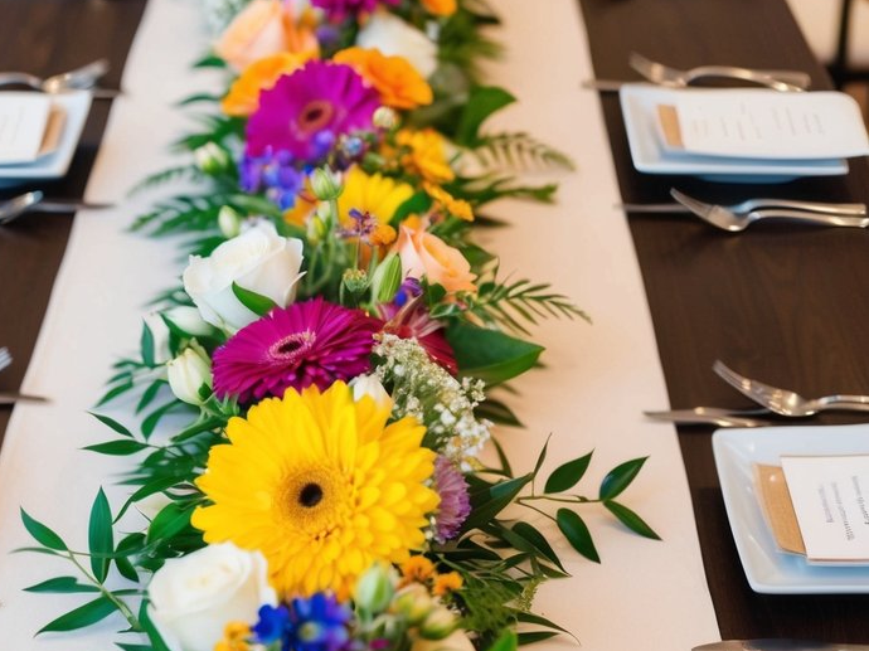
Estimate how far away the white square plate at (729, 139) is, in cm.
181.1
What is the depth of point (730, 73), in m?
2.033
